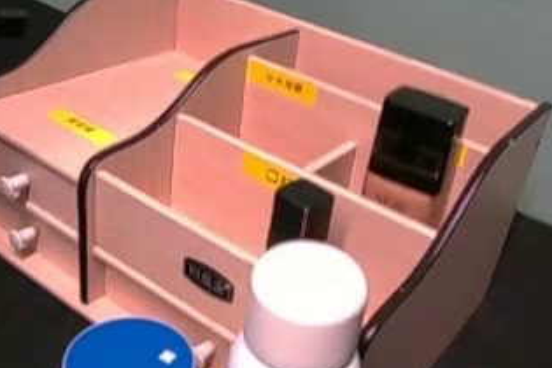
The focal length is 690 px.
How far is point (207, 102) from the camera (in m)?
0.393
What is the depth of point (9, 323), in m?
0.365
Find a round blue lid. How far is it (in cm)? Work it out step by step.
Location: (114, 363)
Edges: (63, 363), (193, 363)
Apparent size = 193 - 63 = 130 px
Physical size ≈ 5.2 cm
Depth = focal length · physical size / apparent size = 690 · 5.2 / 130 = 27.6 cm
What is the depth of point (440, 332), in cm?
36.5
